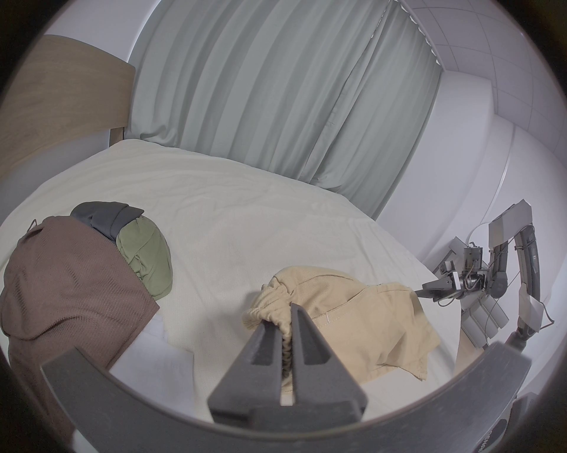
the spot at (x=195, y=157) or the spot at (x=200, y=267) nearer to camera
the spot at (x=200, y=267)
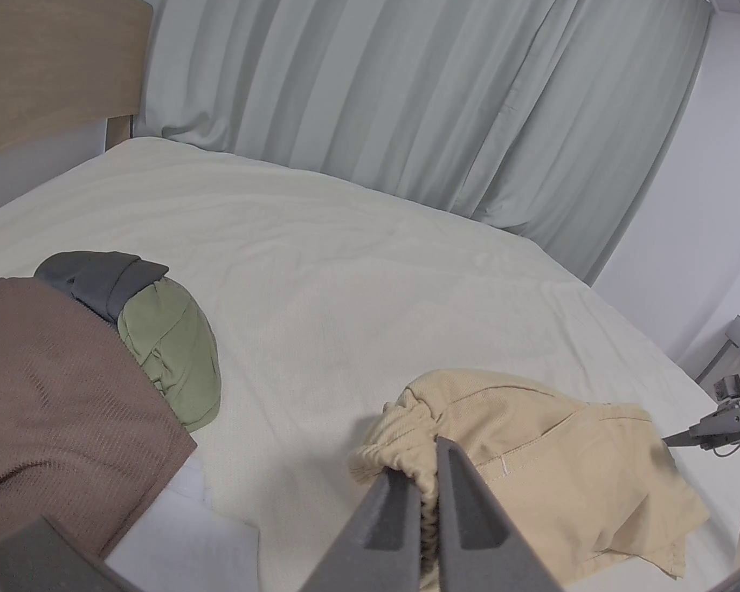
the spot at (x=388, y=348) or the spot at (x=548, y=302) nearer to camera
the spot at (x=388, y=348)
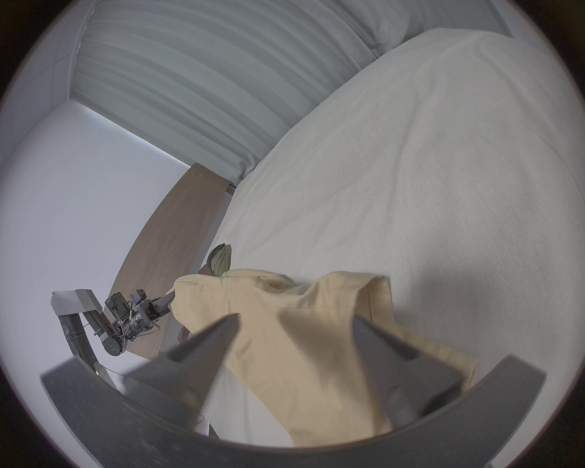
the spot at (x=383, y=149) or the spot at (x=385, y=203) nearer to camera
the spot at (x=385, y=203)
